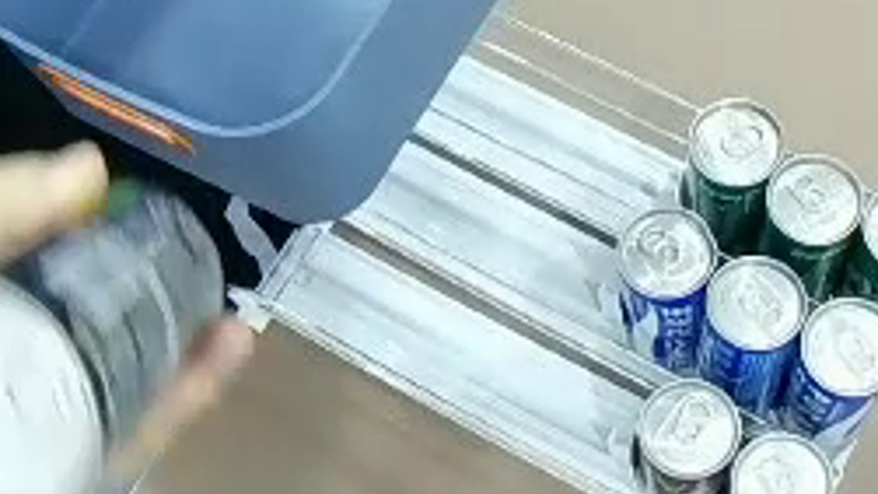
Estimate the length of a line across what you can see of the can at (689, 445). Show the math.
Real size ≈ 4.8 cm
Opposite edges: (639, 430), (729, 458)
Size in pixels = √((729 − 639)² + (458 − 430)²) = 94 px
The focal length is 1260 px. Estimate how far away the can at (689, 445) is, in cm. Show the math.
Distance = focal length × real size ÷ size in pixels = 1260 × 4.8 ÷ 94 = 64.3 cm
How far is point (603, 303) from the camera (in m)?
0.774
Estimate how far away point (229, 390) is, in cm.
76.9
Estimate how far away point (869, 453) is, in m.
0.742
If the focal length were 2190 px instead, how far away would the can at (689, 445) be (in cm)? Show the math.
Distance = focal length × real size ÷ size in pixels = 2190 × 4.8 ÷ 94 = 111.8 cm
